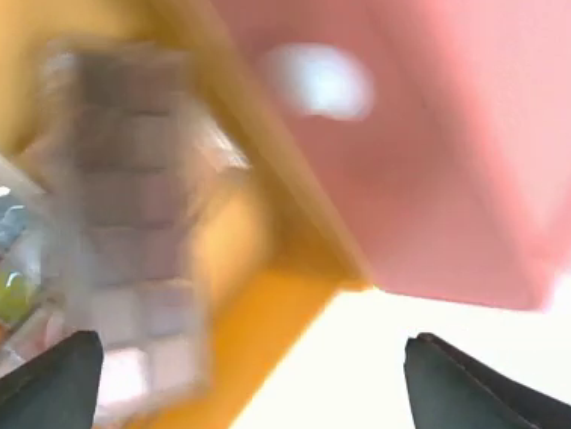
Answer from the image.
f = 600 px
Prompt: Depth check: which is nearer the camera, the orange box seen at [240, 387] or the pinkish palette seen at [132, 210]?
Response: The pinkish palette is in front.

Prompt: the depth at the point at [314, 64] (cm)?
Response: I'd say 16.5 cm.

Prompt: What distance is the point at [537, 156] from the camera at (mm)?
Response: 191 mm, roughly.

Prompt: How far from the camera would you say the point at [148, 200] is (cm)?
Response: That's 19.8 cm.

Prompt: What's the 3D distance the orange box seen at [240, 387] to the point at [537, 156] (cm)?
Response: Roughly 13.2 cm in a straight line.

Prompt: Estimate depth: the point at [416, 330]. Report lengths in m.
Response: It's 0.364 m away.

